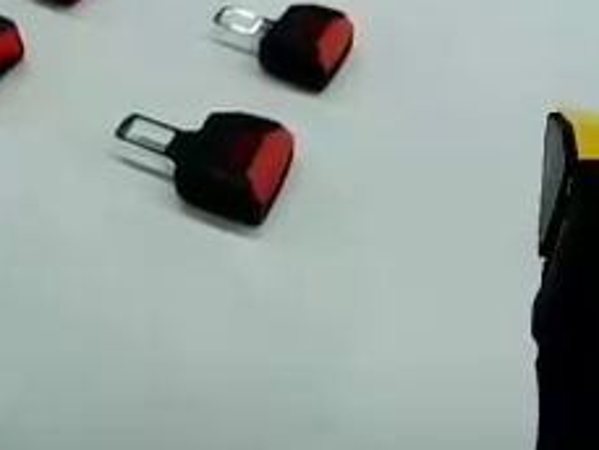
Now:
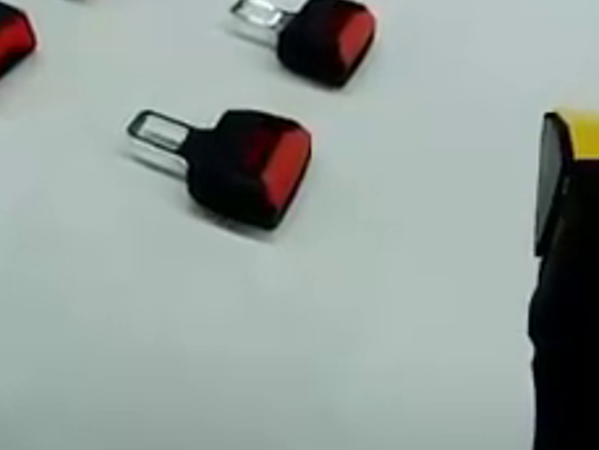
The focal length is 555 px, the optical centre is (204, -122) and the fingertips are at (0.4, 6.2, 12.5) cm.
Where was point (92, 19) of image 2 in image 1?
[79, 29]
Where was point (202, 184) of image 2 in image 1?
[189, 184]
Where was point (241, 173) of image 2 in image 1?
[227, 173]
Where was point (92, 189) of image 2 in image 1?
[82, 191]
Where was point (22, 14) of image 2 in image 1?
[11, 23]
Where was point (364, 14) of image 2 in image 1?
[343, 21]
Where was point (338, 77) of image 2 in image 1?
[319, 81]
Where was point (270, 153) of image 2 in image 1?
[254, 153]
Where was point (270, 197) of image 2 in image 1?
[255, 195]
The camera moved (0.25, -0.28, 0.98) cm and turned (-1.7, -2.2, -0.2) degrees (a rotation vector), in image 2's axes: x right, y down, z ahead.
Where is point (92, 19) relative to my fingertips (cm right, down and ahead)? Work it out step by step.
Match in image 1: (79, 29)
Lens distortion: too large to triangulate
Depth by eye ≈ 35.7 cm
Right of the camera ≈ -7.4 cm
Down from the camera ≈ 9.5 cm
From the fingertips = (right, down, depth) − fingertips = (-7.4, 9.5, 35.7) − (0.4, 6.2, 12.5) = (-7.8, 3.3, 23.2) cm
Between the fingers? no
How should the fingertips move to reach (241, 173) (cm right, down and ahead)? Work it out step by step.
Match in image 1: (227, 173)
Lens distortion: significant, but it mostly cancels in the depth
Without the rotation = (227, 173) rotated by (1.7, 2.2, 0.2) degrees = (247, 153)
Disparity in y = 153 − 173 = -20 px
Pixels from centre = 153 − (-122) = 275 px
Depth = (focal length × move down − pixels from centre × move ahead) ÷ disparity = (555 × (-0.28) − 275 × 0.98) ÷ (-20) = (-155.4 − 269.5) ÷ (-20) = -424.9 ÷ (-20) = 21.2 cm
Right of the camera ≈ 1.6 cm
Down from the camera ≈ 12.6 cm
From the fingertips = (right, down, depth) − fingertips = (1.6, 12.6, 21.2) − (0.4, 6.2, 12.5) = (1.2, 6.4, 8.7) cm
Between the fingers? no
